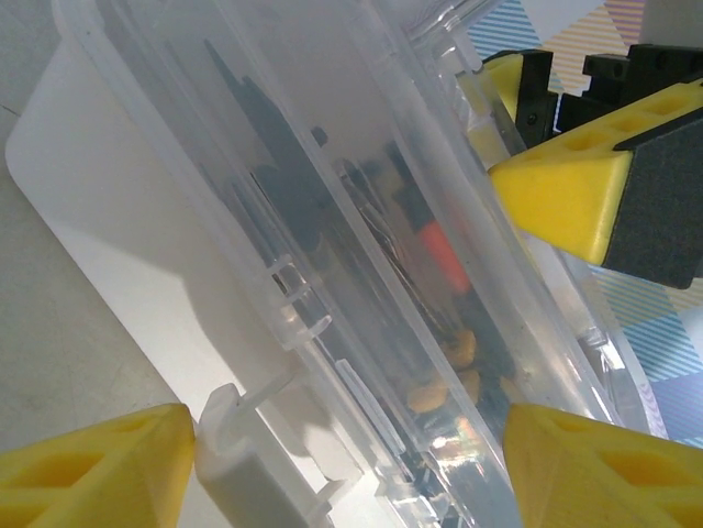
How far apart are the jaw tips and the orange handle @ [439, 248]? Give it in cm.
4.9cm
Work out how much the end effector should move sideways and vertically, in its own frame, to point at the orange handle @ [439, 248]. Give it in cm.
2.3cm right, 2.8cm up
